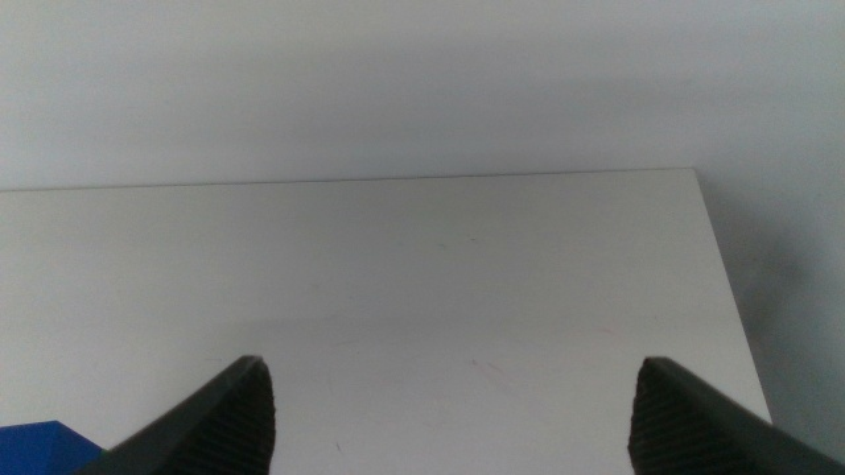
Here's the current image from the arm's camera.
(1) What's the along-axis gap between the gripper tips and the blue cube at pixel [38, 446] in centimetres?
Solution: 19.7 centimetres
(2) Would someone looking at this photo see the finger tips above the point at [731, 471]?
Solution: yes
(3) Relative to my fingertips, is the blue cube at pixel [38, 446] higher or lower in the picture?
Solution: lower
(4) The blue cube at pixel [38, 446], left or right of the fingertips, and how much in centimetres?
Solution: left by 24.2 centimetres
